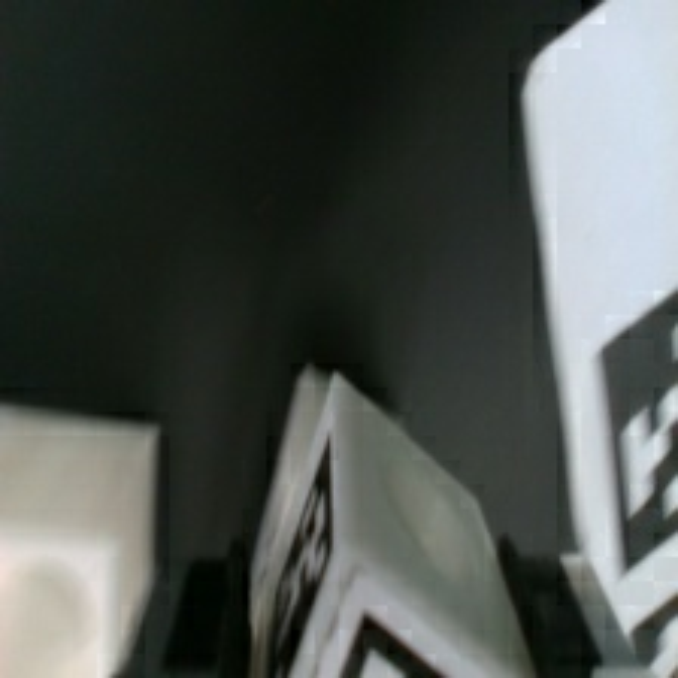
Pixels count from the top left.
(1) Distance of point (646, 646) from the lens, in cm? Roughly is fine.
Solution: 17 cm.
(2) Compute the depth of point (349, 334) in camera coordinates. I need it in cm. Roughly is fine.
Solution: 14 cm.
(3) State how much farther from the camera point (609, 497) is than point (286, 110). I need it in cm. Roughly is fine.
Solution: 3 cm.
(4) Which sits further from the lens, point (74, 83) or point (543, 388)?
Solution: Point (543, 388).
(5) Depth reading at point (561, 419), in cm? Roughly is fine.
Solution: 15 cm.
(6) How far apart are point (349, 334) and point (286, 110) in real space, point to point, in cm? Roughly is fine.
Solution: 4 cm.
